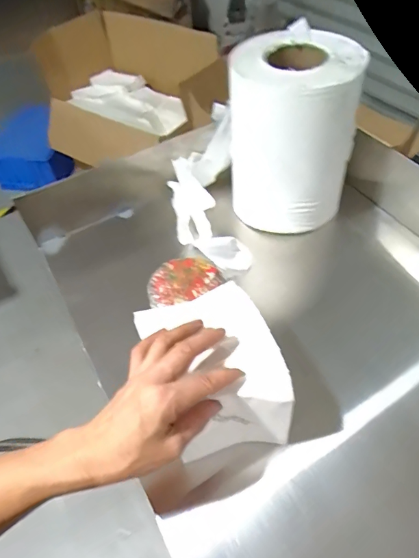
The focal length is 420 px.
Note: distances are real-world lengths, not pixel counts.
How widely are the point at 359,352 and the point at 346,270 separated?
241mm

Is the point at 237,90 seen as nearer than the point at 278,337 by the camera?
Yes

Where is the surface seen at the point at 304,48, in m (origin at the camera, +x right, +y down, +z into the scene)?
(0.127, -0.308, 0.564)

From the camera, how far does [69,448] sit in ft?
1.070

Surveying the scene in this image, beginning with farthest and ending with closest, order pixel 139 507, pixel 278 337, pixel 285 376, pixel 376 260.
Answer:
pixel 139 507
pixel 376 260
pixel 278 337
pixel 285 376

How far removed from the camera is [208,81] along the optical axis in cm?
133.2

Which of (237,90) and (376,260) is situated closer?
(237,90)

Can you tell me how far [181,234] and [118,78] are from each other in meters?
1.867

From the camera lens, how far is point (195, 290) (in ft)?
1.574

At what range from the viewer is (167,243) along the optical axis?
2.687 feet

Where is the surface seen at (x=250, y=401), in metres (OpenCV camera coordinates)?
(0.037, 0.110, 0.379)

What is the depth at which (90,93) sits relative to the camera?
2.067 meters

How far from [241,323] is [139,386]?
129 mm

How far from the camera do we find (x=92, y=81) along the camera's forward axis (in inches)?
89.39

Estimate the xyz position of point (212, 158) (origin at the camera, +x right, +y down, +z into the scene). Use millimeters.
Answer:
(5, -201, 700)

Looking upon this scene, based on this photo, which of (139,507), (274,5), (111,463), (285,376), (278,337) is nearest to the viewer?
(111,463)

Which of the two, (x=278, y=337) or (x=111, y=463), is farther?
(x=278, y=337)

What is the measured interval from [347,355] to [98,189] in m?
0.826

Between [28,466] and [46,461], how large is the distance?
0.048 ft

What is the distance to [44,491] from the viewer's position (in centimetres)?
31.0

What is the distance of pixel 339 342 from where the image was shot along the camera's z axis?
1.163 meters

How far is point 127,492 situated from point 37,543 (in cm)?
26.4

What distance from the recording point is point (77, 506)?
1.173 metres
